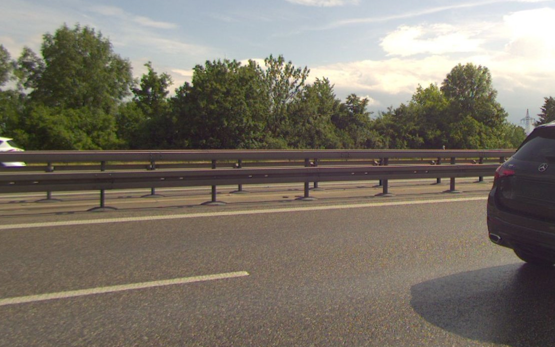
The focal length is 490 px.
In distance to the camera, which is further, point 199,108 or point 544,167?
point 199,108

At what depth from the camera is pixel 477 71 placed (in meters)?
44.4

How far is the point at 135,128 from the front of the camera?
35.1 m

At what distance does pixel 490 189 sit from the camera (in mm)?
4273

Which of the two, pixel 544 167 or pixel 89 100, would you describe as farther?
pixel 89 100

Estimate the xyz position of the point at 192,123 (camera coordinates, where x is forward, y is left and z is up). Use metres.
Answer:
(33.24, 5.40, 3.17)

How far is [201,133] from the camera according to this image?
38.0 m

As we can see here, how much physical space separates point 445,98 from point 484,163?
51.0 meters

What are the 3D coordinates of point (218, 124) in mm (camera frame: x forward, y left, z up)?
(35271, 3951, 3306)

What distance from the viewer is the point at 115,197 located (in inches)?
435

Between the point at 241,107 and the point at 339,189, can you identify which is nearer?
the point at 339,189

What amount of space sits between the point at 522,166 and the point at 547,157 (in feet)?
0.71

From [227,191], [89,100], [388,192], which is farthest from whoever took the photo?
[89,100]

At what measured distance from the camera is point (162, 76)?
1882 inches

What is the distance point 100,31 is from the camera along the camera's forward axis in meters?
36.8

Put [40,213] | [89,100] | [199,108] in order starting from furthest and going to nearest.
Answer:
[89,100]
[199,108]
[40,213]

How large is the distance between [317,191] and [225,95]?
73.4ft

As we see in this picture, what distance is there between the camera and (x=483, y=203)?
14.2 feet

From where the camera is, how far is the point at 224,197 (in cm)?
1048

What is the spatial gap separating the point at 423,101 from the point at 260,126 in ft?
72.9

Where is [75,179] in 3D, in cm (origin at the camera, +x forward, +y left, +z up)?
(925, 341, -7)

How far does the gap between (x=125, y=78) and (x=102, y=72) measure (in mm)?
2638

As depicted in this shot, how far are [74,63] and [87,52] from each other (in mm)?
1972
